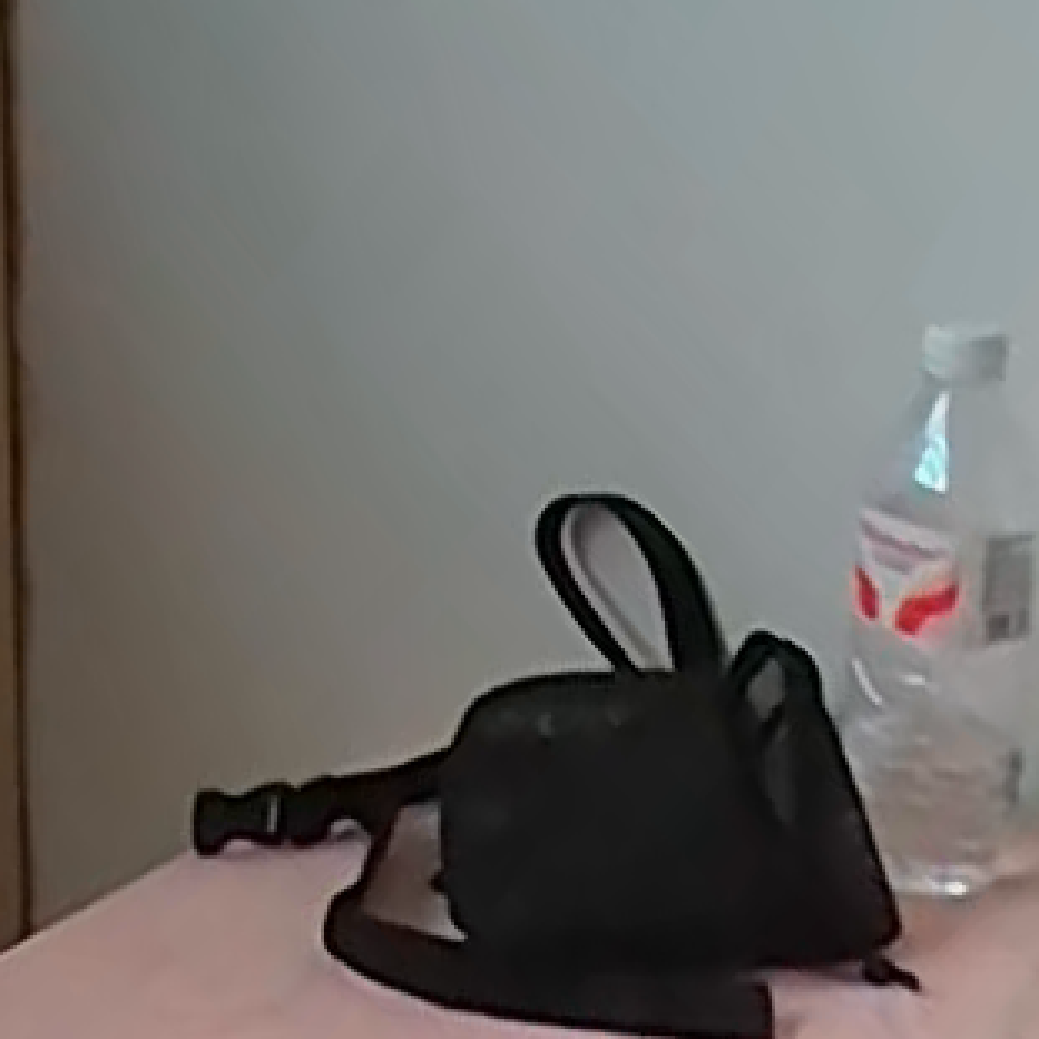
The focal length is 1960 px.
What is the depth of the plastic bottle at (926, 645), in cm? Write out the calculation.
Opposite edges: (965, 323), (919, 898)
Actual span ~ 23.4 cm
Apparent span = sqrt((965 - 919)**2 + (898 - 323)**2) = 577 px
Distance from the camera = focal length * actual span / apparent span = 1960 * 23.4 / 577 = 79.5 cm
